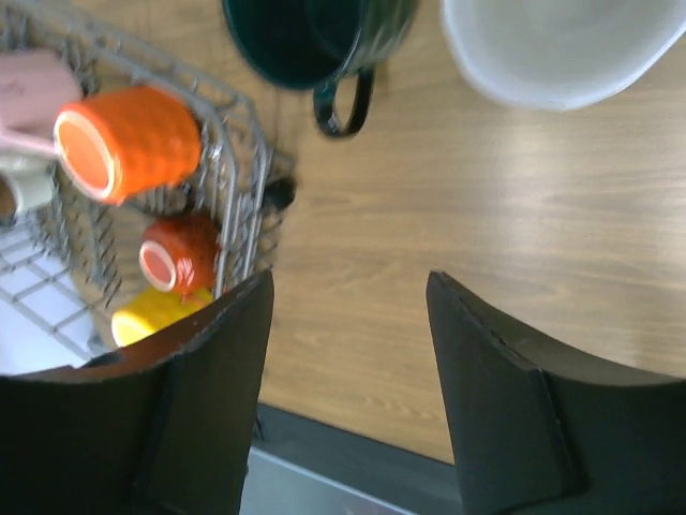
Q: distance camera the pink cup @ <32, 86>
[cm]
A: approx. 39.6 centimetres
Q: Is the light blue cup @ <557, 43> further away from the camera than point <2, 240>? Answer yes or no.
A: no
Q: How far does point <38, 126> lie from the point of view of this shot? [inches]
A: approx. 15.7 inches
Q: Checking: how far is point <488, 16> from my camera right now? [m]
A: approx. 0.185 metres
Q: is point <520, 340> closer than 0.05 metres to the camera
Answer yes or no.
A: no
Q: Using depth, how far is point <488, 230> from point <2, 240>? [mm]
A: approx. 676 millimetres
